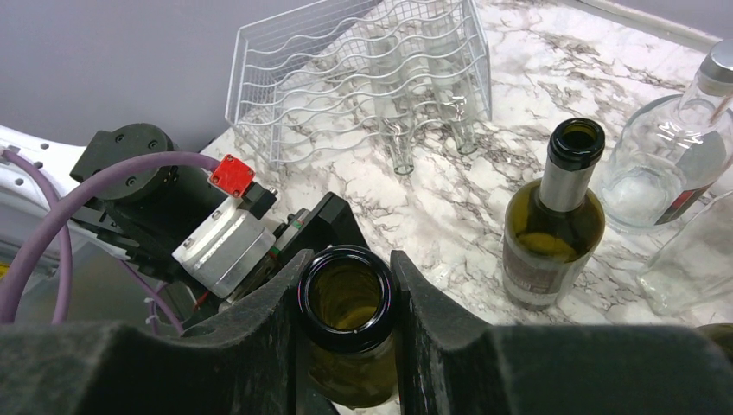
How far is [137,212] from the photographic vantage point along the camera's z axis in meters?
0.23

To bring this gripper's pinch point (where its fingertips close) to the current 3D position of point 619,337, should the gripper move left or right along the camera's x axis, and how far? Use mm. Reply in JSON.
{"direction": "right", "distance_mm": 29}

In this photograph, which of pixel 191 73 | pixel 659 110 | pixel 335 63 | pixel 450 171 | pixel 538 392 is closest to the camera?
pixel 538 392

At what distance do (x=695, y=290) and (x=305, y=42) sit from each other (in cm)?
75.7

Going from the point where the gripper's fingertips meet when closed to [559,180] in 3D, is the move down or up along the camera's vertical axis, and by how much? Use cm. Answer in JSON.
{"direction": "up", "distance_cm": 3.7}

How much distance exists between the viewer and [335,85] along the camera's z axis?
716mm

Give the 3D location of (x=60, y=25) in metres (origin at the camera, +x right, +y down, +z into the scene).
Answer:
(-0.440, -0.264, 0.531)

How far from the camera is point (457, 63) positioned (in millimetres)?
651

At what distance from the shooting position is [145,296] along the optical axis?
2.013ft

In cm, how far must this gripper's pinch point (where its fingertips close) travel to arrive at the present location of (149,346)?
11.5

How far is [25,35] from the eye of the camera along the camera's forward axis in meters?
0.52

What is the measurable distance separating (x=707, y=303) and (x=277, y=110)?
70.0cm

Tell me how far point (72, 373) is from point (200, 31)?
750mm

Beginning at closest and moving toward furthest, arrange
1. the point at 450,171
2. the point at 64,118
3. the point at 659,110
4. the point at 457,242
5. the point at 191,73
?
1. the point at 659,110
2. the point at 457,242
3. the point at 450,171
4. the point at 64,118
5. the point at 191,73

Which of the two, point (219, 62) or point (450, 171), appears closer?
point (450, 171)

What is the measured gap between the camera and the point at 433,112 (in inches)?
24.36

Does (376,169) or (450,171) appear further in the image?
(376,169)

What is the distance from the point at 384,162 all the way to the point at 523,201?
12.92 inches

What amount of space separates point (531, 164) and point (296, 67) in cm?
50.5

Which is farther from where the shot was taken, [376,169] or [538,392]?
[376,169]

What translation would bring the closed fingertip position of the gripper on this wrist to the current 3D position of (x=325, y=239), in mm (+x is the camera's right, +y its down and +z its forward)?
(-26, 3, 126)

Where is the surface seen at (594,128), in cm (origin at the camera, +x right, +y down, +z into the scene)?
(12.6, -4.6, 20.8)

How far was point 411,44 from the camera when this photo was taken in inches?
27.88

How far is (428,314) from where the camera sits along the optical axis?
8.3 cm

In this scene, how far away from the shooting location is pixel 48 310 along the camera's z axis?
2.186ft

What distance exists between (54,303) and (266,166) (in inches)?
18.08

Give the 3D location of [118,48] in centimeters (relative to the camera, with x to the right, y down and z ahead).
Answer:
(-39.8, -25.6, 59.0)
